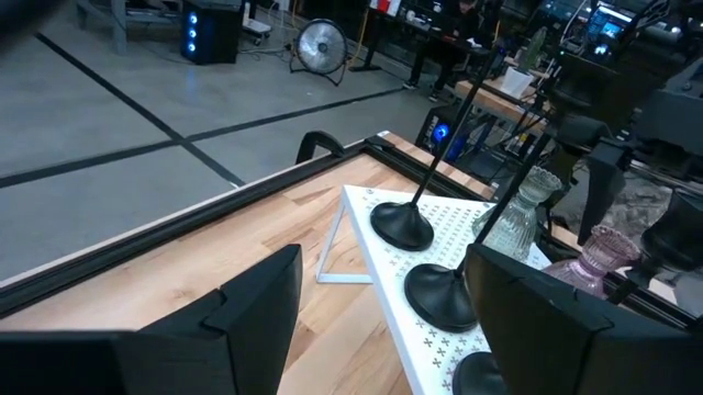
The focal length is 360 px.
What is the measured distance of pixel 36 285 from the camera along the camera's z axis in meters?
0.346

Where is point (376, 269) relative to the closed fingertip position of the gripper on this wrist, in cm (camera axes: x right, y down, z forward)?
(0.9, 4.0, 19.9)

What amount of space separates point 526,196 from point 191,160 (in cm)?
201.0

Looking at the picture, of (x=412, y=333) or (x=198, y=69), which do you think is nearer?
(x=412, y=333)

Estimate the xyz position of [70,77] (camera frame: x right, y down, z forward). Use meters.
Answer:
(-1.908, -0.834, 2.368)

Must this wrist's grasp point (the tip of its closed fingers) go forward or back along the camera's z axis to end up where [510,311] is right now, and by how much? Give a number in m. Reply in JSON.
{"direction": "back", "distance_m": 0.029}

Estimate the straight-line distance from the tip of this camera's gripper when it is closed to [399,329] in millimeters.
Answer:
175

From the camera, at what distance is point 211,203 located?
51.2 cm

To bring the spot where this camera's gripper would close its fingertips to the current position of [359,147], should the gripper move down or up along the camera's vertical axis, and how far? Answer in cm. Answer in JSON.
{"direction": "up", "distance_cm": 14.3}

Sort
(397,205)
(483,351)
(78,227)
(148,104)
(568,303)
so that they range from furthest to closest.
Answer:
(148,104)
(78,227)
(397,205)
(483,351)
(568,303)

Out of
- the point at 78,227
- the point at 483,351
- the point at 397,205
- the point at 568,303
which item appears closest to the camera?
the point at 568,303

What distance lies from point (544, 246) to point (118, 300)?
2.359 ft

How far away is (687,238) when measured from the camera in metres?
0.275

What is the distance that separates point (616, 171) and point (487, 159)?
2.625 m

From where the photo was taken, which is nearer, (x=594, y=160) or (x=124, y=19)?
(x=594, y=160)

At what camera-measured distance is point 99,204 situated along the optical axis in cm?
156.9

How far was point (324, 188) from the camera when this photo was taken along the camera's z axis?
2.206 ft

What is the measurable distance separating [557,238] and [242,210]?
64.7cm

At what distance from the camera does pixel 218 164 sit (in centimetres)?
208.1

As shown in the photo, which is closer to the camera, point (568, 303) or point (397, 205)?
point (568, 303)

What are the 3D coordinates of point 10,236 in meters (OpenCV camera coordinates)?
(-1.282, 0.133, 1.313)

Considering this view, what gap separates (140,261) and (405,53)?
4.817m

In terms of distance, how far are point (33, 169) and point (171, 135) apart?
27.98 inches

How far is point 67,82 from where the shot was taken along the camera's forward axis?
90.23 inches

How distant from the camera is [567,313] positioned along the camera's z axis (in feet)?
0.209

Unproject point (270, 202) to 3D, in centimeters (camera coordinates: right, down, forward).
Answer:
(-13.7, 0.2, 58.6)

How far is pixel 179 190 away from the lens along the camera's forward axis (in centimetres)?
180.1
